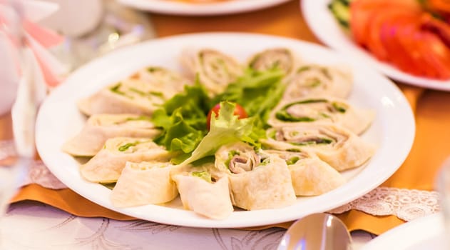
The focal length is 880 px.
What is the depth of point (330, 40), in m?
0.77
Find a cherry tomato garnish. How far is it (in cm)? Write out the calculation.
Pixel: (216, 113)
Edges: (206, 117), (244, 110)
Apparent size = sqrt((244 - 206)^2 + (117 - 110)^2) = 39 px
Physical size: about 2.8 cm
Depth = focal length * physical size / apparent size = 880 * 2.8 / 39 = 63.2 cm
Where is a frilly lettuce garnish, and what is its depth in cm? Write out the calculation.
Pixel: (227, 132)
Edges: (182, 162), (255, 117)
Apparent size = sqrt((255 - 182)^2 + (162 - 117)^2) = 86 px
Physical size: about 5.6 cm
Depth = focal length * physical size / apparent size = 880 * 5.6 / 86 = 57.3 cm
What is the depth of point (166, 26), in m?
0.83
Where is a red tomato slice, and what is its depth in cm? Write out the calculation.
Pixel: (400, 42)
Edges: (392, 13), (408, 72)
Apparent size = sqrt((408 - 392)^2 + (72 - 13)^2) = 61 px
Physical size: about 5.0 cm
Depth = focal length * physical size / apparent size = 880 * 5.0 / 61 = 72.1 cm
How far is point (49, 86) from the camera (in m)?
0.70
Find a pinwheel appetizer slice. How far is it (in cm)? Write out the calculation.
Pixel: (321, 144)
Edges: (267, 133), (372, 153)
Apparent size = sqrt((372 - 267)^2 + (153 - 133)^2) = 107 px
Physical size: about 7.5 cm
Depth = focal length * physical size / apparent size = 880 * 7.5 / 107 = 61.7 cm
